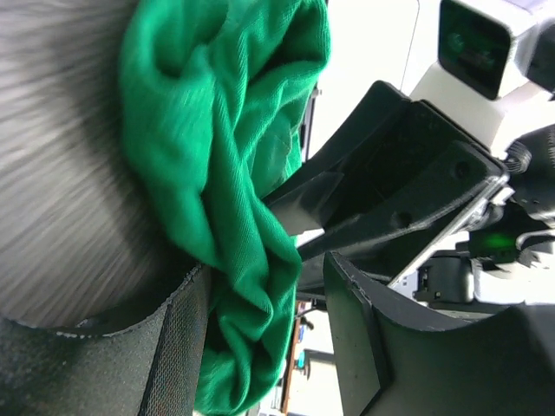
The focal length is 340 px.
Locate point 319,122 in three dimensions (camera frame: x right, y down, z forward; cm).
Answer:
(7.4, -15.6, 61.0)

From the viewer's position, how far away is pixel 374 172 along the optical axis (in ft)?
0.632

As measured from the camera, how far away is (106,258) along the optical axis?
8.7 cm

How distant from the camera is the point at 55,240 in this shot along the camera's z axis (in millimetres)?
69

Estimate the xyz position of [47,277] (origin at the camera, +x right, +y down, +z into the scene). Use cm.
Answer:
(-4.7, 1.4, 6.8)

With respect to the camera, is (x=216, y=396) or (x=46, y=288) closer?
(x=46, y=288)

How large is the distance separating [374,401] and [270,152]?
0.382 feet

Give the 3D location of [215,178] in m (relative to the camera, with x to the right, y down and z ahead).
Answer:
(-0.019, -0.010, 0.106)

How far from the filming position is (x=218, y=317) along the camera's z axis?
13.8 centimetres

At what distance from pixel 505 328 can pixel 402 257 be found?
0.144 metres

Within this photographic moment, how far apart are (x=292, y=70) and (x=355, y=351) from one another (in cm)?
8.7

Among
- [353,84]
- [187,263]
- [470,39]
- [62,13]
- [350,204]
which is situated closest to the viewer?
[62,13]

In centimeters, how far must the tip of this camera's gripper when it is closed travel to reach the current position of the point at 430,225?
7.9

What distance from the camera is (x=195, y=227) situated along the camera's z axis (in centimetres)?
10.8

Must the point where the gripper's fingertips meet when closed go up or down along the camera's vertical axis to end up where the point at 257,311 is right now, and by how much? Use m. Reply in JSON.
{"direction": "down", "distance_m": 0.022}

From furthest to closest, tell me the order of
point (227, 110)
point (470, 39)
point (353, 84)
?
point (353, 84) > point (470, 39) > point (227, 110)

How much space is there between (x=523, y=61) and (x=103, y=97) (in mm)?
161

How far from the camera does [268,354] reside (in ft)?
0.478

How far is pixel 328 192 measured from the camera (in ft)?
0.651

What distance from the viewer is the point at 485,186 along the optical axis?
0.479 ft

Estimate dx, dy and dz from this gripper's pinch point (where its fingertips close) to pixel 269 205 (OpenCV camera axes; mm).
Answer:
(-2, -20, 33)

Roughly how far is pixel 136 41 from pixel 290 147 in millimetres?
105

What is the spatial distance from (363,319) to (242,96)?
2.74 inches

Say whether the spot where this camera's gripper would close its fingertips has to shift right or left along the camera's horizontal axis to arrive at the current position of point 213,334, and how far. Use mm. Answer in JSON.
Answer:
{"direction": "left", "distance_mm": 24}

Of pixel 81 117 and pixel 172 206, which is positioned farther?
pixel 172 206

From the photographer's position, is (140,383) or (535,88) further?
(535,88)

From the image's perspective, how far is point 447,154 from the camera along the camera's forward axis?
151 millimetres
